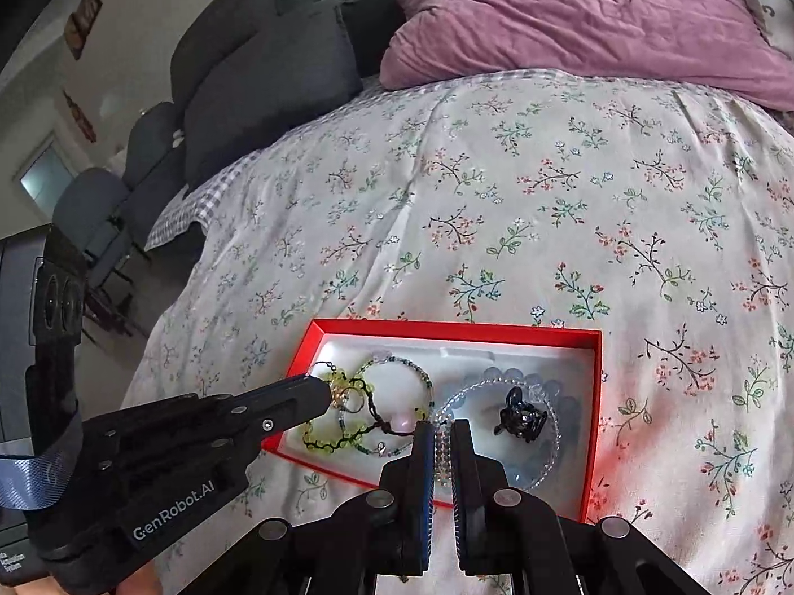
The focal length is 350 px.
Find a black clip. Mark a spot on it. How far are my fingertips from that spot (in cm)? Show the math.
Where the fingertips would meet: pixel (446, 437), depth ≈ 12.9 cm
Black clip: pixel (518, 414), depth ≈ 15.6 cm
Ahead = object depth - fingertip depth = 15.6 - 12.9 = 2.7 cm
Right of the fingertips ≈ 3.4 cm
Down from the fingertips ≈ -0.3 cm
Total distance = √(ahead² + right² + down²) = √(2.7² + 3.4² + (-0.3)²) = 4.4 cm
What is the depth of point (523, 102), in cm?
33.8
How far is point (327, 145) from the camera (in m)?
0.460
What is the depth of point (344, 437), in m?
0.186
